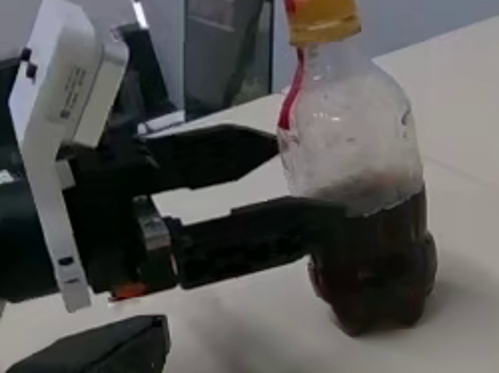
The vertical direction in the picture that takes the drink to the bottle is up.
To be in the horizontal centre of the wrist-camera image, the bottle would need to be nudged to the left.
